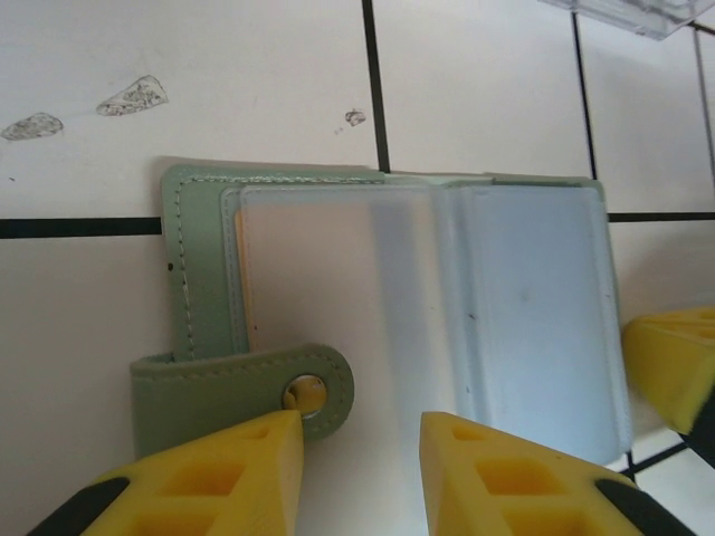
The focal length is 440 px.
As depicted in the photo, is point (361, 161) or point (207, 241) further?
point (361, 161)

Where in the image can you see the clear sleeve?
(334,279)

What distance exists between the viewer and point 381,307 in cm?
12.0

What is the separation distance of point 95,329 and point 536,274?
127 mm

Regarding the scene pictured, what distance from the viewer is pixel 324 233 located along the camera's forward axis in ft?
0.379

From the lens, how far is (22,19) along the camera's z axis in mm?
91

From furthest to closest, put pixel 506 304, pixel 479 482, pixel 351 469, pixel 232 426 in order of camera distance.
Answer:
pixel 506 304 > pixel 351 469 > pixel 232 426 > pixel 479 482

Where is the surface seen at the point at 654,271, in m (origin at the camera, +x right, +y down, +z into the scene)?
(0.130, 0.001, 0.190)

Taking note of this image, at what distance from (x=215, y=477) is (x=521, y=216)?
0.119 meters

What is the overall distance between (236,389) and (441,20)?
13.2cm

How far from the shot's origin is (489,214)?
0.459 ft

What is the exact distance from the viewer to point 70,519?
55 millimetres

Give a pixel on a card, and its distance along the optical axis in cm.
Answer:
[307, 274], 11.2 cm

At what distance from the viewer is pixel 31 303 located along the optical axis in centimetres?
8.7

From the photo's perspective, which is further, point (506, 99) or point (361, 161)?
point (506, 99)

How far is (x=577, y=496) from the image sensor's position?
0.197ft

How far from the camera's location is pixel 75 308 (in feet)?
0.297

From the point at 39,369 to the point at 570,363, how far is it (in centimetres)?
14.9

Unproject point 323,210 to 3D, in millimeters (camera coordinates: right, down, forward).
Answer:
(-8, -16, 116)
